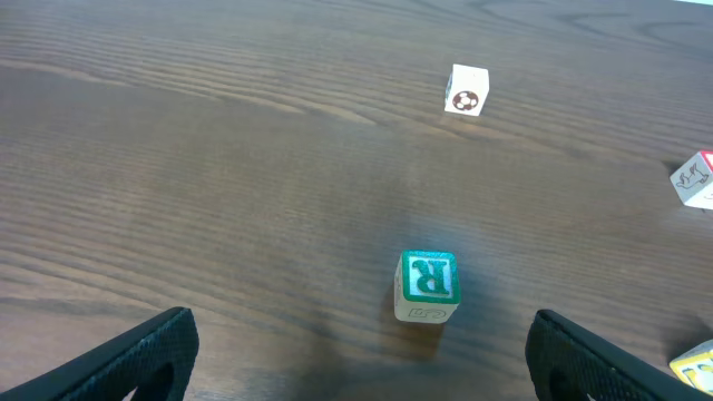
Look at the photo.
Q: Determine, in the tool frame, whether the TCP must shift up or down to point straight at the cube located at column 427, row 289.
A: down
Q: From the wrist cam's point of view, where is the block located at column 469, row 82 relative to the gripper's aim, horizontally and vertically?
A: right by 9.1 cm; up by 2.9 cm
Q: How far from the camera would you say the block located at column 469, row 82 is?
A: 29.9 cm
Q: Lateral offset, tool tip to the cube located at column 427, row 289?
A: right by 3.6 cm
